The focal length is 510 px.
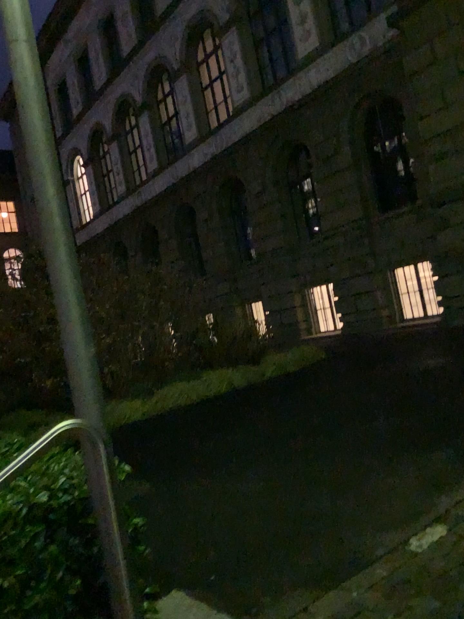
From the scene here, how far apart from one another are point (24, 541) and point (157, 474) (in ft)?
8.76

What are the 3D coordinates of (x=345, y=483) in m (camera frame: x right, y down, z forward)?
(0.75, 1.18, 3.36)

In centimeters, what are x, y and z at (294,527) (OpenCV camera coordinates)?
(35, 123, 283)

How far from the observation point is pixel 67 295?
76.1 inches

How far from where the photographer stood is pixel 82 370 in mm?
1928

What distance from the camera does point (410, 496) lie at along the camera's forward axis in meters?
2.93

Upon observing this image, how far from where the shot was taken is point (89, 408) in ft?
5.68

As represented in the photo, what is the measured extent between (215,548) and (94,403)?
1.43m

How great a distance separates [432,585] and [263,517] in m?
1.24

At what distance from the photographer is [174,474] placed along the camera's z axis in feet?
14.9

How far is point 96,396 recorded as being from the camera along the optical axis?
1842 millimetres

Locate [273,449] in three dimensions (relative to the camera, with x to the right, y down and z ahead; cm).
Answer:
(38, 132, 462)

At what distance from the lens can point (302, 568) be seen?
7.68ft

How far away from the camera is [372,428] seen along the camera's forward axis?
15.0 ft

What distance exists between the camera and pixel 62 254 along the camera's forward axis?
1.96 metres
